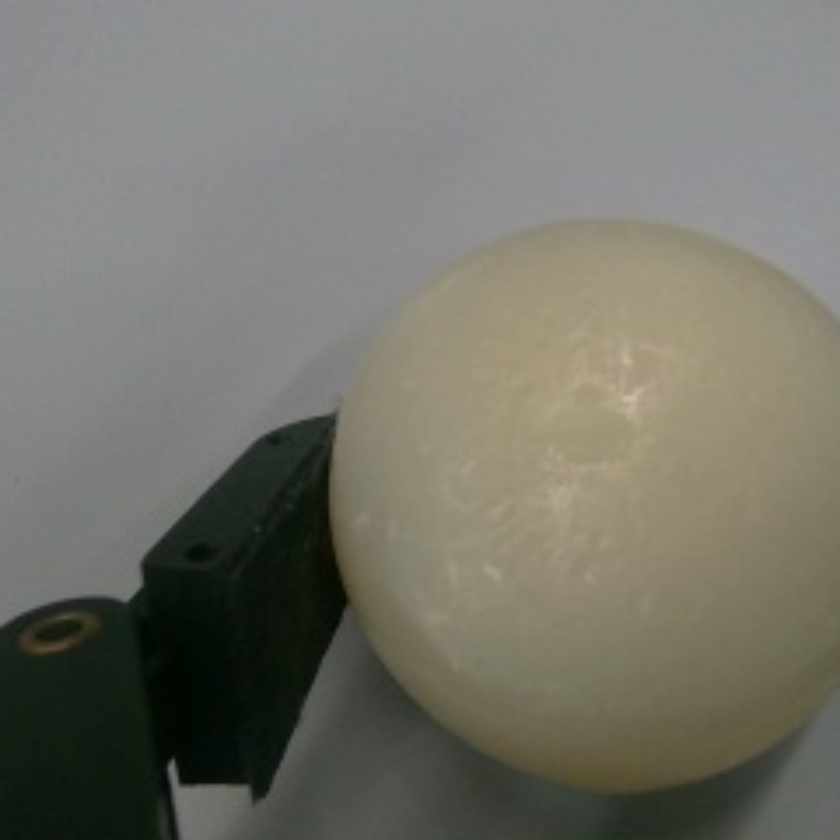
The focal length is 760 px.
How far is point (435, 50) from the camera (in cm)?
15.2
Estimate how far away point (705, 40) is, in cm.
15.5
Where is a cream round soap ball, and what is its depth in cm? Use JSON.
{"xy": [621, 474], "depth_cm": 6.9}
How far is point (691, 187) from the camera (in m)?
0.14
